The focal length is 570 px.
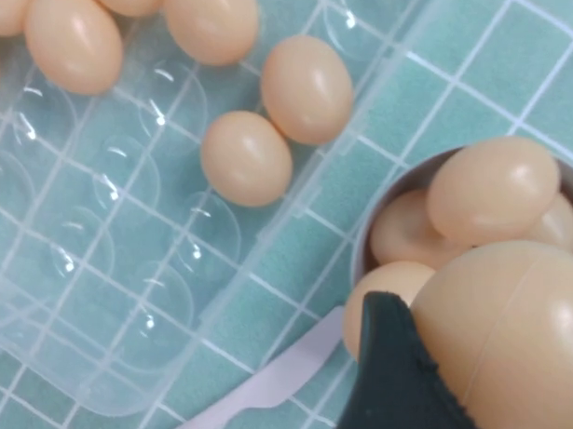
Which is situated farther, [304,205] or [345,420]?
[304,205]

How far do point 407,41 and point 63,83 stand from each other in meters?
0.169

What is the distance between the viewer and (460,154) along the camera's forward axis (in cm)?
22.9

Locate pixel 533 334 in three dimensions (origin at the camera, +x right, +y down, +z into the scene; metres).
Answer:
(0.040, 0.019, 0.091)

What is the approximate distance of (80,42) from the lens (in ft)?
0.864

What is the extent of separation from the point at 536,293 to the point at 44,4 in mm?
254

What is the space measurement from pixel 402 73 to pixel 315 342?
0.149 meters

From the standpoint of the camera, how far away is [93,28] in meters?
0.265

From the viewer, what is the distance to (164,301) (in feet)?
1.042

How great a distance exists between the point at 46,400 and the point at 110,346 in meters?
0.055

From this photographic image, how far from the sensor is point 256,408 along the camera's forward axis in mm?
319

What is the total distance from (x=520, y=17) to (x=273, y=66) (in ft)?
0.406

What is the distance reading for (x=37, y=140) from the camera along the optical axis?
1.037 ft

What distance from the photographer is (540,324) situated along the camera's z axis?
0.301ft

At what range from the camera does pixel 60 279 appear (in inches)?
12.78

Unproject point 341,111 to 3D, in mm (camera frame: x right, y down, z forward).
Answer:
(25, -47, 258)

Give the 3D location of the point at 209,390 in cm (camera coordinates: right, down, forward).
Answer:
(-4.4, 10.0, 32.3)

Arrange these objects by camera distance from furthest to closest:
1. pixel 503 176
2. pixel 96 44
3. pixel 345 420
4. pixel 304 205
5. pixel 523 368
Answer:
pixel 304 205, pixel 96 44, pixel 503 176, pixel 523 368, pixel 345 420

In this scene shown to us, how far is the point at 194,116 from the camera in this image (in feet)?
0.990

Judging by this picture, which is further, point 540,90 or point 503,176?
point 540,90

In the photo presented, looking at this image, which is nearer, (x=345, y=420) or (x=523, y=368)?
(x=345, y=420)

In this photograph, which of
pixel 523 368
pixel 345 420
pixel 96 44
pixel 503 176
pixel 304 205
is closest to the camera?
pixel 345 420

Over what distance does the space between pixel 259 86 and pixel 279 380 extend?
6.30 inches
